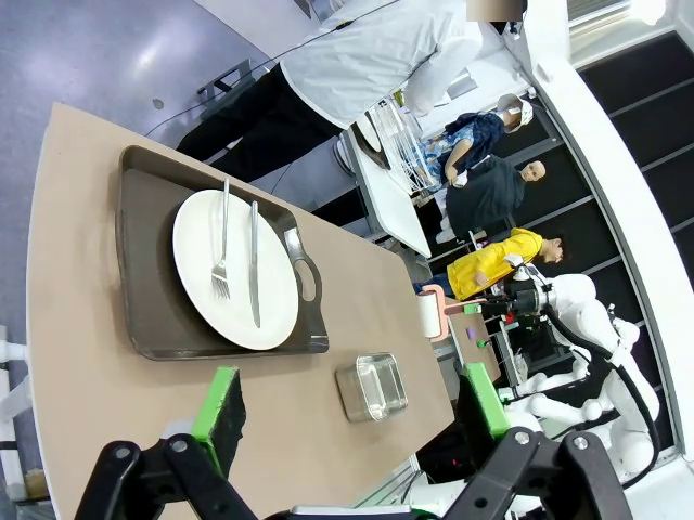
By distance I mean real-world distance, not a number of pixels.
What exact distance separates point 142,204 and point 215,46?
261.9 centimetres

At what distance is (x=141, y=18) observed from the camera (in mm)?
1826

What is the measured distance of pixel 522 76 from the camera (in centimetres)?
351.3

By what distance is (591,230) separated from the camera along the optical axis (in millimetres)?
3366

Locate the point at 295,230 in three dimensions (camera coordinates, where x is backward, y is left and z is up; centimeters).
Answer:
(-75.8, 9.8, 6.9)

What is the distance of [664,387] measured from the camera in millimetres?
2819

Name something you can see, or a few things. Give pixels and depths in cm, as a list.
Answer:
- plate (277,291): 62.9 cm

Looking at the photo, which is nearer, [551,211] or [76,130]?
[76,130]

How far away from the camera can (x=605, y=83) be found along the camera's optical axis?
323.0 cm

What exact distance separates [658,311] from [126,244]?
404.2 cm

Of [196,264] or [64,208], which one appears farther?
[196,264]

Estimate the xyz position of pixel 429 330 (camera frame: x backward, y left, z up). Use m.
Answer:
(-0.880, -0.192, -0.149)

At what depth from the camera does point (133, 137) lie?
1.613 feet

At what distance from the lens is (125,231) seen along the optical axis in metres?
0.428

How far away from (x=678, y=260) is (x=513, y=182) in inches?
78.92

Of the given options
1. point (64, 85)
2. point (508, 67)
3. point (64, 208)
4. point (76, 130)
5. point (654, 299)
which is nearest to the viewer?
point (64, 208)

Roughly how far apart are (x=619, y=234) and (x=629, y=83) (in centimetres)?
167.5

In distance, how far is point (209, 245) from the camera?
0.534 m
